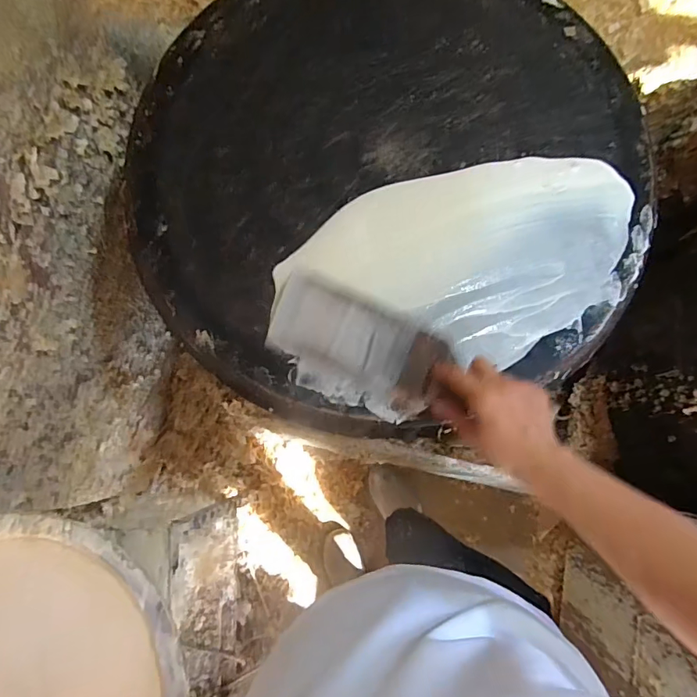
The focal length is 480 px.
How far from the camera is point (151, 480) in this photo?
110.8 cm

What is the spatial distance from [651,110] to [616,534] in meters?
0.766

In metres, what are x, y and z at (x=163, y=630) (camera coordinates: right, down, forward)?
(-0.215, 0.329, 0.550)

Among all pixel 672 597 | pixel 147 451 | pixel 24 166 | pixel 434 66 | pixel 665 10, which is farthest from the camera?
pixel 147 451

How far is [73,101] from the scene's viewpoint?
734 mm

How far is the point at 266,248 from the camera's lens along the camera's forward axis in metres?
0.551

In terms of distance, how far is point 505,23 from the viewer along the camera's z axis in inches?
23.70

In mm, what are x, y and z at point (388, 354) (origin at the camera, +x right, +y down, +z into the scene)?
(43, 6, 505)

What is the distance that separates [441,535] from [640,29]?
97.0 centimetres

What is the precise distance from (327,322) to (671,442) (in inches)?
25.15

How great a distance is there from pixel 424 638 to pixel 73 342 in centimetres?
72.5

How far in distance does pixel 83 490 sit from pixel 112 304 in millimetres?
342

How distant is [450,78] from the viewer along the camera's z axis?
23.21 inches

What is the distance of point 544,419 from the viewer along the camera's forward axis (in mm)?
420

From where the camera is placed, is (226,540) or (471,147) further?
(226,540)

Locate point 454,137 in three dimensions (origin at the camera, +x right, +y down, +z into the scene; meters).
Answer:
(0.126, -0.251, 0.574)

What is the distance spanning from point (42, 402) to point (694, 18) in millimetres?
1143

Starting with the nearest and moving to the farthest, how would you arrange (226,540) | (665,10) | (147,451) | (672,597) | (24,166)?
1. (672,597)
2. (24,166)
3. (665,10)
4. (226,540)
5. (147,451)

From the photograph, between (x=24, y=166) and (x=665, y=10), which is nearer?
(x=24, y=166)

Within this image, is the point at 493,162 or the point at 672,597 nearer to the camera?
the point at 672,597

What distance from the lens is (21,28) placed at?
0.624m

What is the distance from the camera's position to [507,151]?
56.9 cm

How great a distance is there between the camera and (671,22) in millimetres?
728
